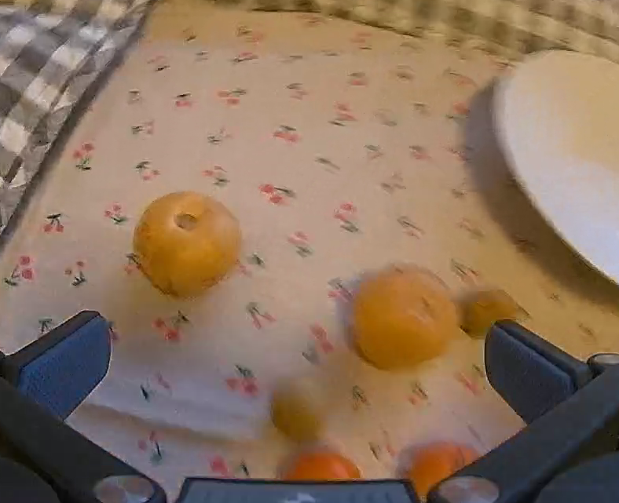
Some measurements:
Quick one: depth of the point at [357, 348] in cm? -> 29 centimetres
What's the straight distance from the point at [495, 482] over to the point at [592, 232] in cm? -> 32 centimetres
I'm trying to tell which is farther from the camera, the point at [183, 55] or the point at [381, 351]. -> the point at [183, 55]
